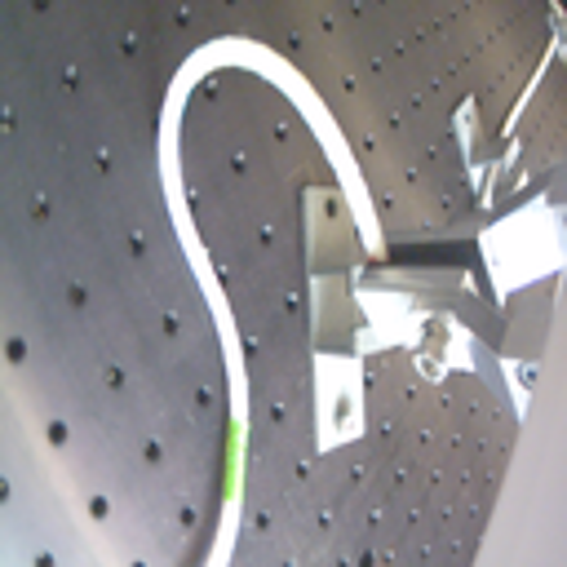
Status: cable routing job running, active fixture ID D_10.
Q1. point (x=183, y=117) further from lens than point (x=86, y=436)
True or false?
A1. true

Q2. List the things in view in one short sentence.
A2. A white cable with a green section, metal brackets and blocks, a thin light-coloured cable, and a perforated metal surface are in view.

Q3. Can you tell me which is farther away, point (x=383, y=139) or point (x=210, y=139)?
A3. point (x=383, y=139)

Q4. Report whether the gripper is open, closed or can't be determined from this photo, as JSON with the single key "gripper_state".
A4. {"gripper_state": "can't be determined"}

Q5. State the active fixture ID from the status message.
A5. D_10

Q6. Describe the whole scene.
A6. A white cable with a short green section curves in a loop over a grey metal surface covered in a grid of holes. One end of it meets a metal fixture made of brackets and blocks on the right. Another metal fixture with a thin light-coloured cable is in the upper right, and a plain pale surface fills the lower right corner.

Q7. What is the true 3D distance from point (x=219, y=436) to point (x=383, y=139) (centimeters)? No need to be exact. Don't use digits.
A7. fourteen centimetres

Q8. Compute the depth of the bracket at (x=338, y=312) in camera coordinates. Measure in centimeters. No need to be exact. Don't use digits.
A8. nineteen centimetres

